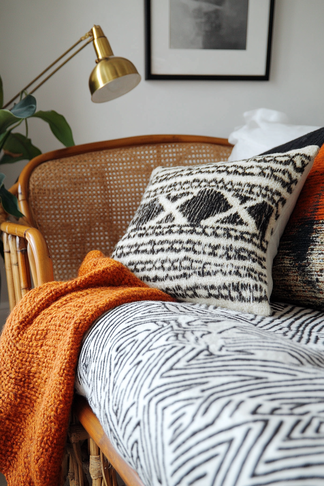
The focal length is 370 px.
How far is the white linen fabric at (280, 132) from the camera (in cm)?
118.0
